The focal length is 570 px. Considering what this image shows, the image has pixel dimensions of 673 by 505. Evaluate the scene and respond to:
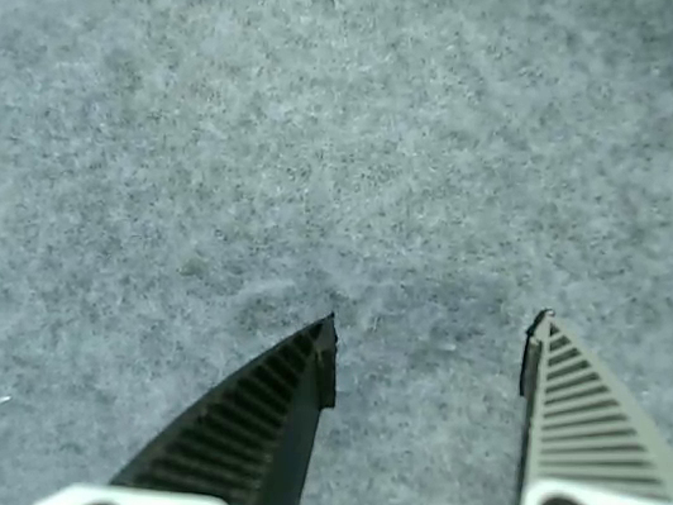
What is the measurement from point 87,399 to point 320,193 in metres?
0.08

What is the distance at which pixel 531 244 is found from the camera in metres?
0.13

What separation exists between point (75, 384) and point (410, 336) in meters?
0.09

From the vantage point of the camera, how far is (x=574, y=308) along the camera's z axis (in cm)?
13.0

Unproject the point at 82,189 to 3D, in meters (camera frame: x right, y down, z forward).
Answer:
(-0.067, -0.017, 0.154)

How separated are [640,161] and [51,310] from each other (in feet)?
0.49

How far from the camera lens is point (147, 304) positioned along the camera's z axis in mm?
148

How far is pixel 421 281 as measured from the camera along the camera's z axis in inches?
5.38

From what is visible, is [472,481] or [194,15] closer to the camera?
[472,481]

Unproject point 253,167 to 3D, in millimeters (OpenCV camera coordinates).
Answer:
(-21, -22, 147)

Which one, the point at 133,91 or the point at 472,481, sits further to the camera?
the point at 133,91

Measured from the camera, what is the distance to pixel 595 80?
0.14 m

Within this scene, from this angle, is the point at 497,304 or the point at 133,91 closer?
the point at 497,304

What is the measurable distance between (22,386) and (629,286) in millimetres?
152

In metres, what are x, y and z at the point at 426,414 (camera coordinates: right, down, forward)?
(0.021, 0.038, 0.133)

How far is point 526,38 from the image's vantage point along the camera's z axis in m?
0.14

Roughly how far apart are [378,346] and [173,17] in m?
0.10

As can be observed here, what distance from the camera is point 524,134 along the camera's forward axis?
13.6 cm

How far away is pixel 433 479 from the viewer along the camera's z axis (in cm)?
13.1

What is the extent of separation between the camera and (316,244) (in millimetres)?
142

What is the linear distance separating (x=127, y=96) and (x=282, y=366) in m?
0.09
